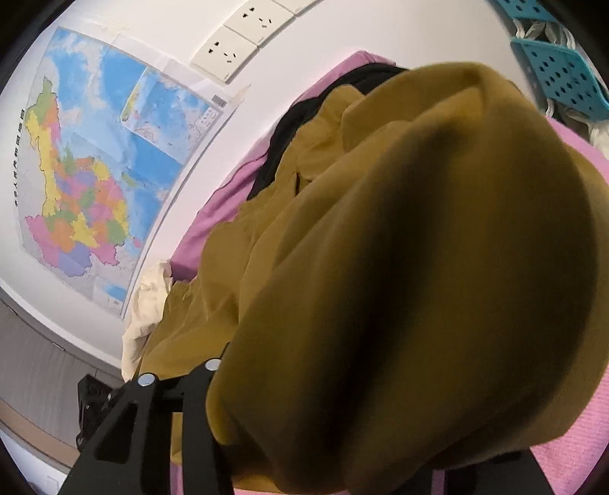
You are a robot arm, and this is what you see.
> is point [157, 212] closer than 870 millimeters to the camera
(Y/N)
Y
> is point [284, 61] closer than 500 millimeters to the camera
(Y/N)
Y
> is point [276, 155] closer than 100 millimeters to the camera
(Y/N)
N
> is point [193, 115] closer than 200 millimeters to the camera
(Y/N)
N
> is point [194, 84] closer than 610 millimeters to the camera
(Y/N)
Y
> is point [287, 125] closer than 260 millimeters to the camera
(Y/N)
N
